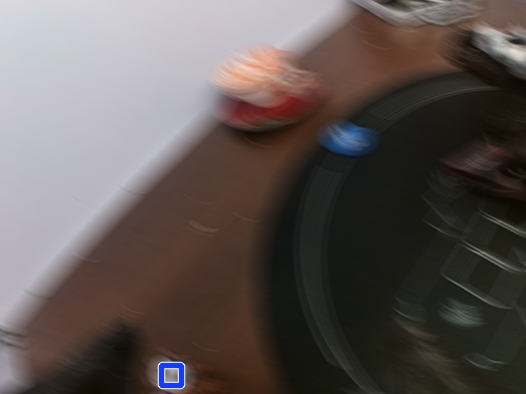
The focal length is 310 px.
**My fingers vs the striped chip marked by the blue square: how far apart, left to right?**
left: 2.8 in

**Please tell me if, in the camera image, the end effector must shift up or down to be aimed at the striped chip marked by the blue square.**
down

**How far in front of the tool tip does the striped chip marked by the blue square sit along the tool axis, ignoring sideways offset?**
~2.3 in

